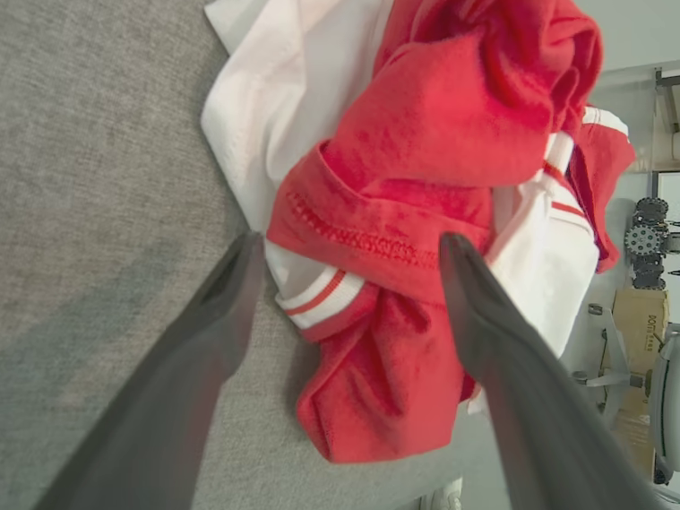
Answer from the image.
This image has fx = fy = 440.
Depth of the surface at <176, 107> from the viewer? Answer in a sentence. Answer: The camera sees the surface at <176, 107> at a depth of 11.1 centimetres.
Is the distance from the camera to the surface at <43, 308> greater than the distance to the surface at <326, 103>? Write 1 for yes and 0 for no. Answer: 0
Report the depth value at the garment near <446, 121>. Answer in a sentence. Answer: In camera coordinates, the garment near <446, 121> has a depth of 10.7 centimetres.
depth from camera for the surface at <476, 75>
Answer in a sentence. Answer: The range from the camera to the surface at <476, 75> is 10.8 centimetres.
